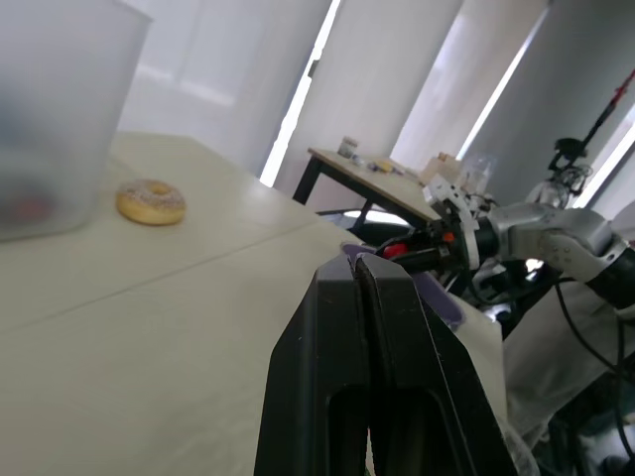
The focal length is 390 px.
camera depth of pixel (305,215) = 753 millimeters
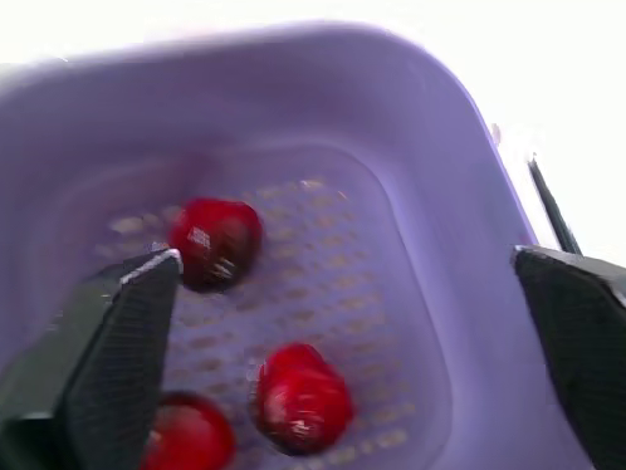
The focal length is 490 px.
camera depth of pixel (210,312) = 173 millimeters
